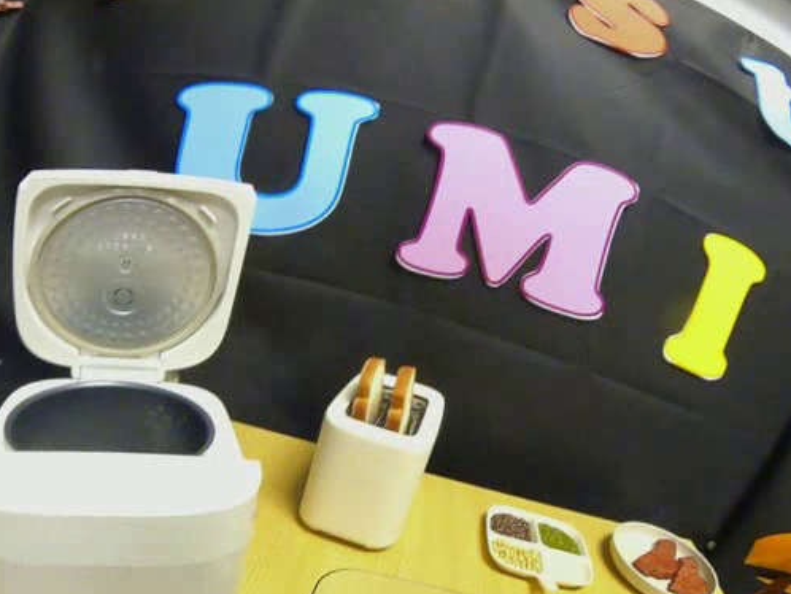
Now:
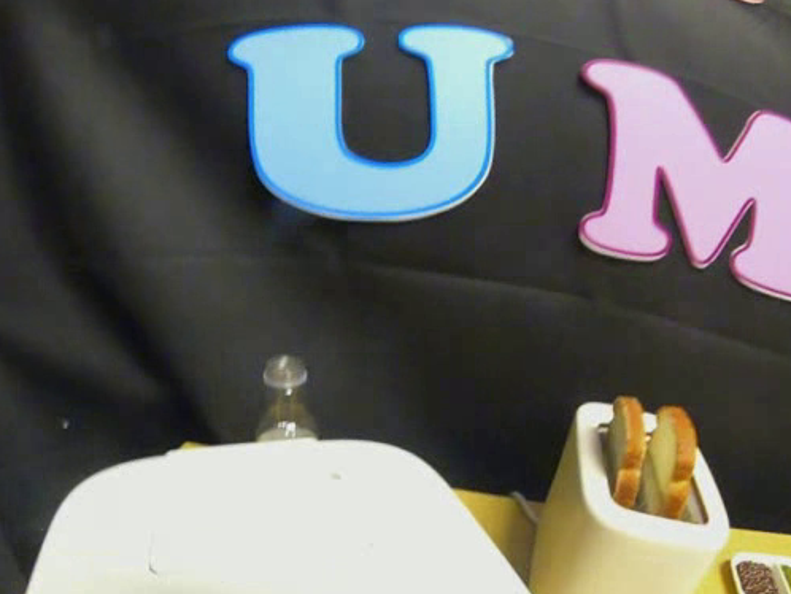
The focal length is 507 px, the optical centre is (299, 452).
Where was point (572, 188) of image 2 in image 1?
[398, 220]
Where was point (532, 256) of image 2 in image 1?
[360, 269]
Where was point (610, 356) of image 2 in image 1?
[414, 349]
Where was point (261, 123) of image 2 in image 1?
[186, 155]
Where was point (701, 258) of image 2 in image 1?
[494, 279]
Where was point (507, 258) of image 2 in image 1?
[340, 269]
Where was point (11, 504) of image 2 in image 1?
out of view
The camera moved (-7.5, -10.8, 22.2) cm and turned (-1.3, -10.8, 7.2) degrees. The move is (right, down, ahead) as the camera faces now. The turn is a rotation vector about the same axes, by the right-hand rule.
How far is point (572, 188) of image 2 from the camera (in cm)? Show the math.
In image 1: (398, 220)
Lens distortion: too large to triangulate
Estimated depth ~ 41.5 cm
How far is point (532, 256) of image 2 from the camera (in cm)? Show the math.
In image 1: (360, 269)
Lens distortion: too large to triangulate
Estimated depth ~ 47.0 cm
